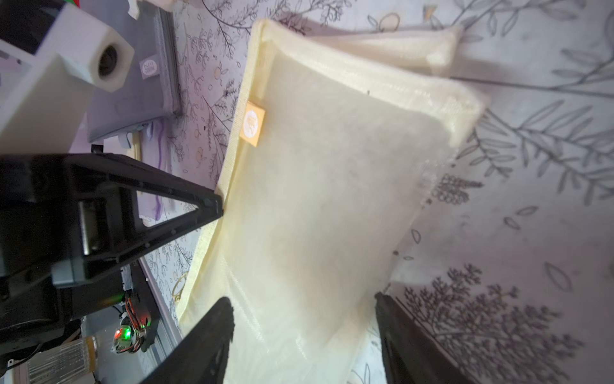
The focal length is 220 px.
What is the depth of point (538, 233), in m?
0.069
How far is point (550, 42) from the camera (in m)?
0.065
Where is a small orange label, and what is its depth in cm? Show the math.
Pixel: (254, 112)
Opposite edges: (248, 141), (256, 106)
Apparent size = √((256 - 248)² + (141 - 106)²) = 36 px
True size ≈ 2.2 cm
Depth = focal length · true size / apparent size = 220 · 2.2 / 36 = 13.4 cm
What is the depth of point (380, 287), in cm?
9.9
